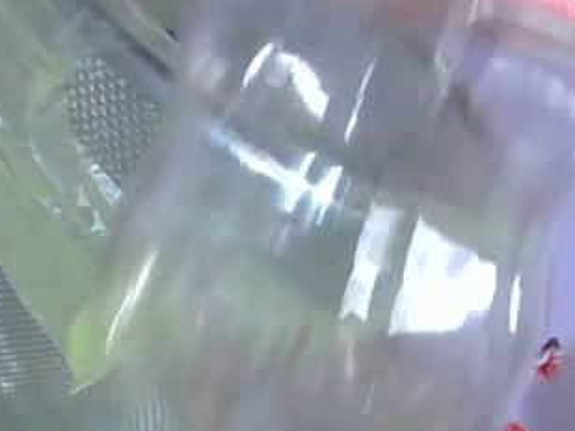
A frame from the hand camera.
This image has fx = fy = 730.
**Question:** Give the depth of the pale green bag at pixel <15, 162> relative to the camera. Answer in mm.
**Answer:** 199 millimetres.

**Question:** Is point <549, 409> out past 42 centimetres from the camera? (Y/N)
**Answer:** Y.

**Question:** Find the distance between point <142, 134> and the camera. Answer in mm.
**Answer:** 189 millimetres.

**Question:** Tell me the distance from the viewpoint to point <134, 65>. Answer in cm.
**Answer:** 18.6 centimetres.

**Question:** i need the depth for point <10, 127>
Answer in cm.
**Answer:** 19.1 centimetres.

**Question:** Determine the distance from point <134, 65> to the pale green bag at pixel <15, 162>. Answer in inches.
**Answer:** 1.8 inches.

